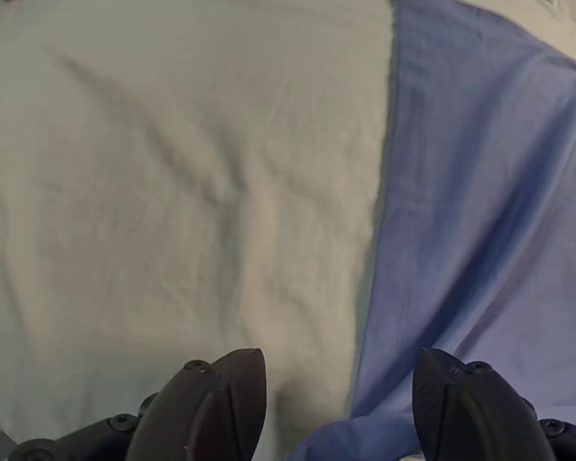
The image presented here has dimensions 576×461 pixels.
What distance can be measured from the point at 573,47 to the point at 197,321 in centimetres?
60.2

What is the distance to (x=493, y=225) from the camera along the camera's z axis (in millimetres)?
159

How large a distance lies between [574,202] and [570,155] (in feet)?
0.174

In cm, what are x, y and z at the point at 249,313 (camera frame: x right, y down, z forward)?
(-1.9, 4.0, 14.3)

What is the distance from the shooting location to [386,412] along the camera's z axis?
0.126m

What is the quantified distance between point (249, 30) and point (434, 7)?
0.206m

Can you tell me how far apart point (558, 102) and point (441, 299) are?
27.0cm

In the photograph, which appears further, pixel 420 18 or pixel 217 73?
pixel 420 18

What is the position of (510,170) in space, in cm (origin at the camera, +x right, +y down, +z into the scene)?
(15.9, -4.4, 17.3)

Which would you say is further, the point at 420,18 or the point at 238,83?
the point at 420,18

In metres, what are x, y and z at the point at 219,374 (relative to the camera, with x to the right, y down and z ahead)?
(-0.024, 0.046, 0.091)

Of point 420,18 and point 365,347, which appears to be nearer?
point 365,347

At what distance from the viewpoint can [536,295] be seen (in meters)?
0.144

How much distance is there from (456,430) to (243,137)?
173 mm

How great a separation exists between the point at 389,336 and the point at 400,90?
168 mm

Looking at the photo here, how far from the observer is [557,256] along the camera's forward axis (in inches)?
6.01

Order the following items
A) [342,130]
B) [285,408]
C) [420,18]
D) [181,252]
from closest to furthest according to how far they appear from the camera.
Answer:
[285,408]
[181,252]
[342,130]
[420,18]

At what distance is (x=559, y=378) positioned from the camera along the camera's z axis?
0.126 meters

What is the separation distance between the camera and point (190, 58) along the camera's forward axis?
19.8cm

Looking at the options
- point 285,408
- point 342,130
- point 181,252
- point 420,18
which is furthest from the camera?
point 420,18

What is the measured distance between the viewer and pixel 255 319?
0.142 meters

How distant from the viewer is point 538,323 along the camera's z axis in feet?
0.455

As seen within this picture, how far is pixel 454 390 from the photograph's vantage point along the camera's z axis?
0.234ft
